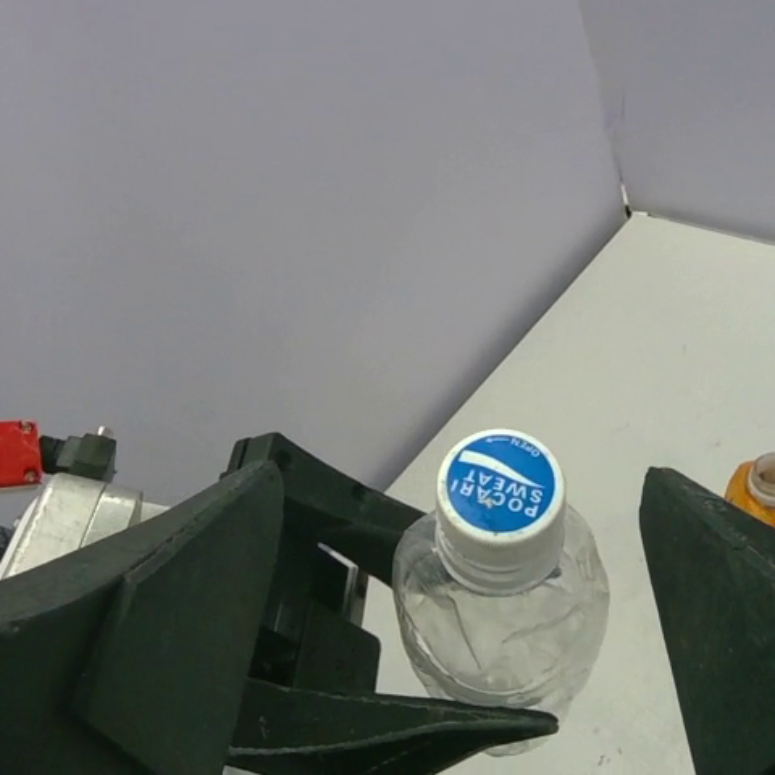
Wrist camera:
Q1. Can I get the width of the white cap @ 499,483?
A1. ~1.1 in

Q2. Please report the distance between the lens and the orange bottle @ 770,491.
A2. ~17.2 in

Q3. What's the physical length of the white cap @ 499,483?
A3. ~1.6 in

